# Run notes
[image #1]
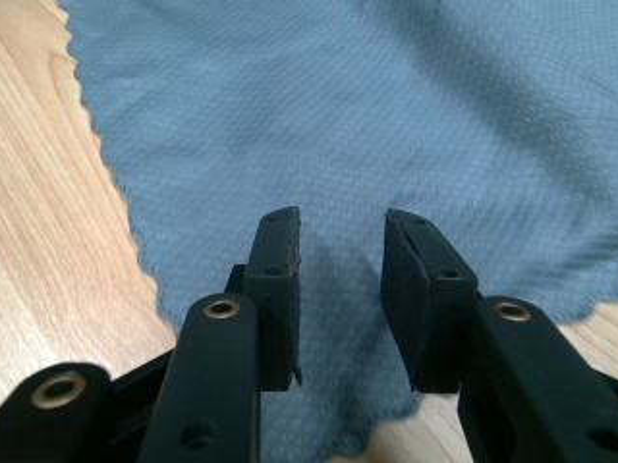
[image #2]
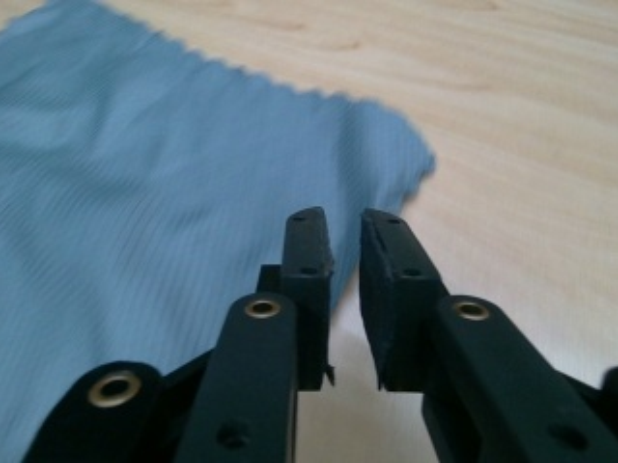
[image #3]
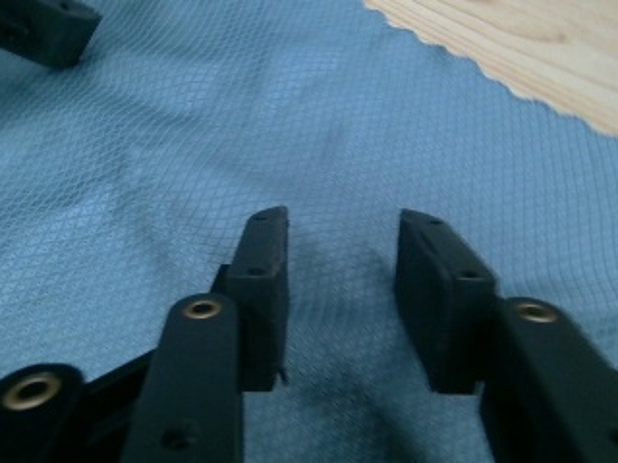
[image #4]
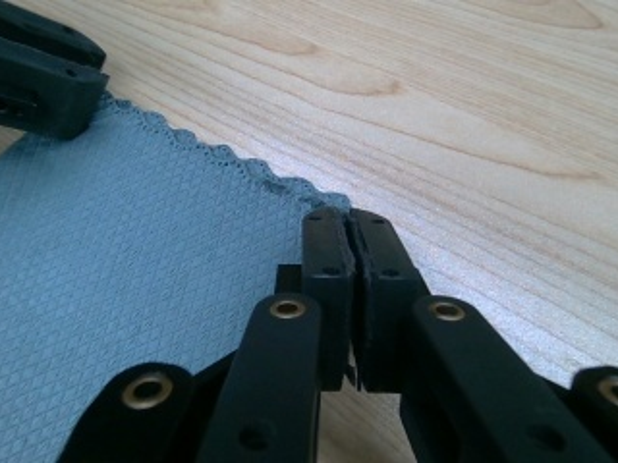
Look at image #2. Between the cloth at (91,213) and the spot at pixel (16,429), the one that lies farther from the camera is the cloth at (91,213).
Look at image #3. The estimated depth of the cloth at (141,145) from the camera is 13 cm.
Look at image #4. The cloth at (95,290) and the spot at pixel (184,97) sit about 8 cm from each other.
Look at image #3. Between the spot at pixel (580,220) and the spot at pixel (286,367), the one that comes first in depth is the spot at pixel (286,367).
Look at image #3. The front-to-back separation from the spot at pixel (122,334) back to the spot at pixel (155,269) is 2 cm.
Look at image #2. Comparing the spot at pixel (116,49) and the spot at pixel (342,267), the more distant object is the spot at pixel (116,49).
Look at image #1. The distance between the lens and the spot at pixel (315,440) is 9 cm.
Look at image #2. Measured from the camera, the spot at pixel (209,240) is 15 cm away.
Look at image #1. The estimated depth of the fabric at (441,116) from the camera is 14 cm.
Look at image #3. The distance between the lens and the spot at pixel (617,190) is 13 cm.
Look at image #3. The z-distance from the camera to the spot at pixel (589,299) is 11 cm.
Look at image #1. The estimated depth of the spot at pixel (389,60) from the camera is 15 cm.
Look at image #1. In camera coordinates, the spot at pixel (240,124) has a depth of 14 cm.
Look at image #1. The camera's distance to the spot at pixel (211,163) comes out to 13 cm.
